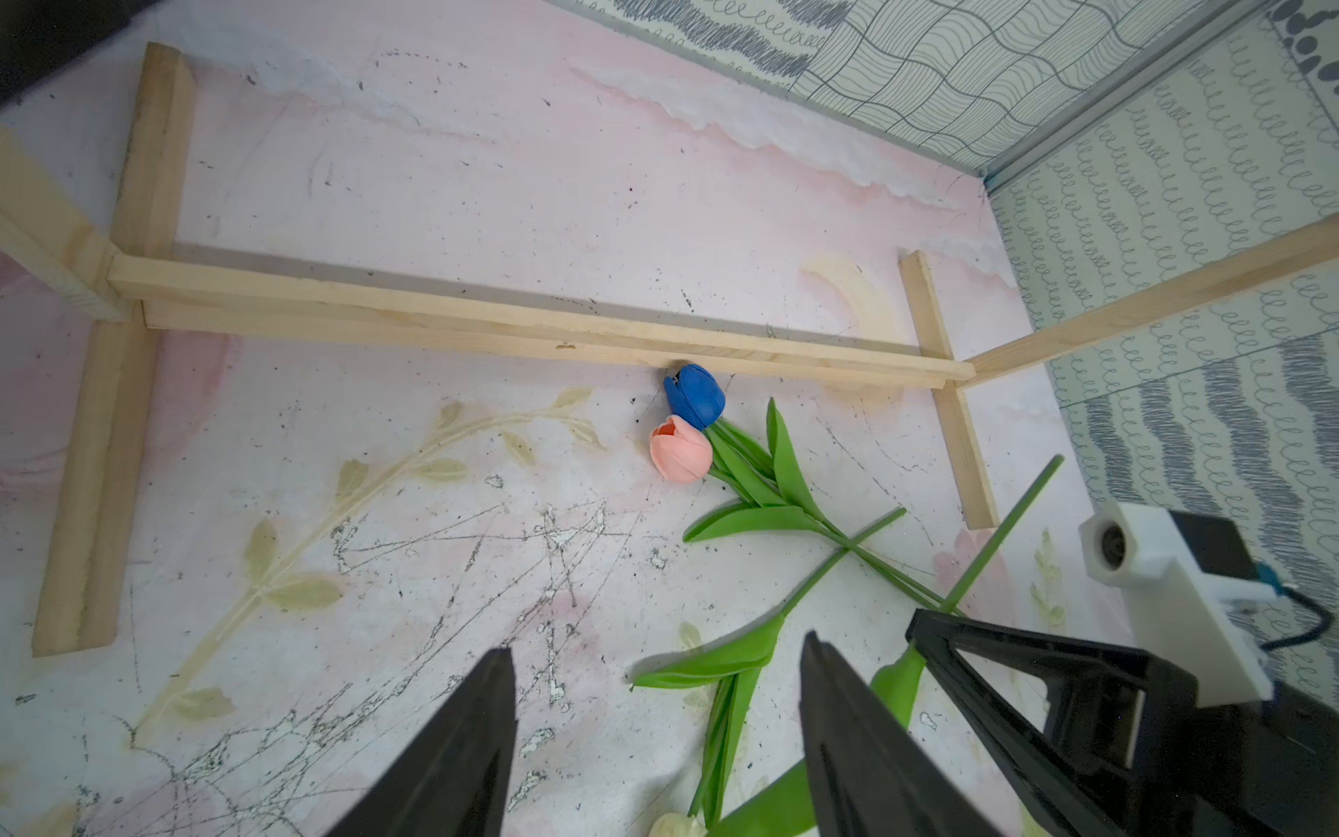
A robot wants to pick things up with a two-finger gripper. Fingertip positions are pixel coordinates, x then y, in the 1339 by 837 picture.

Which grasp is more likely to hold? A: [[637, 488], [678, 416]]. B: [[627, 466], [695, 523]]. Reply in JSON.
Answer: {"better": "A", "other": "slips"}

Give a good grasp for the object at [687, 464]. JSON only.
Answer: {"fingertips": [[651, 405], [684, 510]]}

